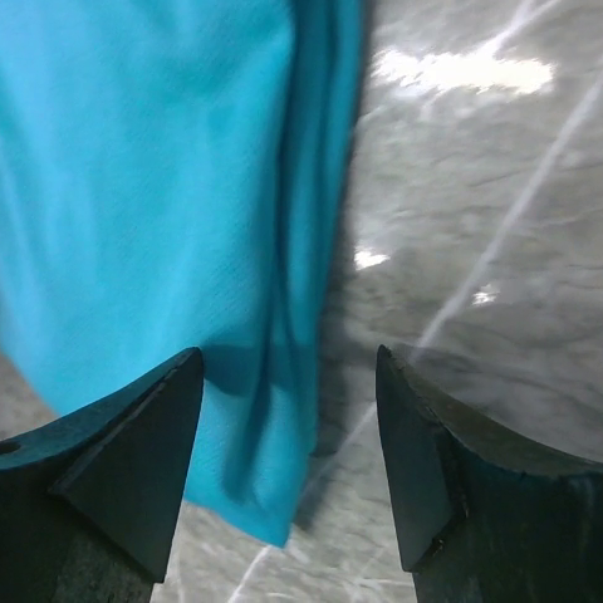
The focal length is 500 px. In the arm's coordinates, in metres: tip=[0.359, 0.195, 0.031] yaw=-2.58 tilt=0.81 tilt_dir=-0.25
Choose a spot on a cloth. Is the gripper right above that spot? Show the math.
Cloth: at (140, 153)
Going straight down, the gripper lands at: (287, 360)
Offset right in the picture ≈ -0.048 m
Offset up in the picture ≈ 0.060 m
Picture right, in the arm's axes = (cos(yaw), sin(yaw)) = (cos(-2.58), sin(-2.58)) = (-0.846, -0.533)
Picture up, in the arm's axes = (-sin(yaw), cos(yaw)) = (0.533, -0.846)
Move = offset right × picture right + offset up × picture up = -0.048 × (-0.846, -0.533) + 0.060 × (0.533, -0.846) = (0.073, -0.025) m
New position = tip + move = (0.359, 0.195) + (0.073, -0.025) = (0.432, 0.170) m
Length of the move = √(0.073² + (-0.025)²) = 0.077 m
Lined up (within 0.02 m)? 0.077 ≥ 0.02, so no
